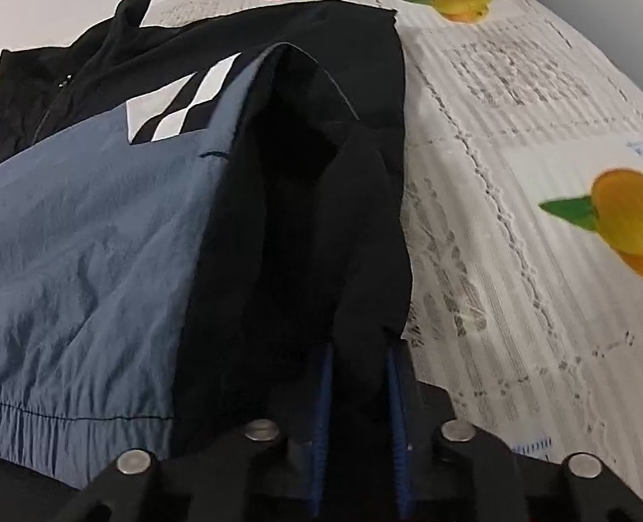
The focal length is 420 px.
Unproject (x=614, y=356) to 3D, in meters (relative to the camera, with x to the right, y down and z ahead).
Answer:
(0.102, 0.035, 0.117)

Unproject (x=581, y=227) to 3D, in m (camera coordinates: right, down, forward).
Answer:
(0.108, -0.013, 0.150)

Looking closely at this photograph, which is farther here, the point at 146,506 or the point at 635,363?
the point at 635,363

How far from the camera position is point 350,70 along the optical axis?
0.22 meters

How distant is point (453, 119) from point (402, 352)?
0.14 metres

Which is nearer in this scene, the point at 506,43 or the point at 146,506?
the point at 146,506

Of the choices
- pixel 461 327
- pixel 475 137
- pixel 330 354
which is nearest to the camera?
pixel 330 354

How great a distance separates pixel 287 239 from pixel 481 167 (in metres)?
0.10

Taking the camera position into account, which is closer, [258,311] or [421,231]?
[258,311]

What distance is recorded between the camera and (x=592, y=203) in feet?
0.51

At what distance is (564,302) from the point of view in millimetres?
134

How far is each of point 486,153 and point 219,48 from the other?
0.20 m

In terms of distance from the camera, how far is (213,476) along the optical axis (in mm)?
65

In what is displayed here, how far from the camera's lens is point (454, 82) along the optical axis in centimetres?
21.5

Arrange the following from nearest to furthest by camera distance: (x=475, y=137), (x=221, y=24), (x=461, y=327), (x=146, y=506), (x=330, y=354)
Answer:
(x=146, y=506)
(x=330, y=354)
(x=461, y=327)
(x=475, y=137)
(x=221, y=24)

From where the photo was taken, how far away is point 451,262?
0.15 m

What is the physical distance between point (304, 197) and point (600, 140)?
0.510 ft

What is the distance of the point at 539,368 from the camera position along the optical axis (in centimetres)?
12.3

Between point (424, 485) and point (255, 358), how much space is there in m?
0.07

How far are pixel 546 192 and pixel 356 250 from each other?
0.314 ft

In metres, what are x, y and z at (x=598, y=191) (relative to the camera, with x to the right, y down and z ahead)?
(0.125, -0.031, 0.157)

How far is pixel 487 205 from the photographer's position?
0.16m

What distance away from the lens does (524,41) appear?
0.760 feet
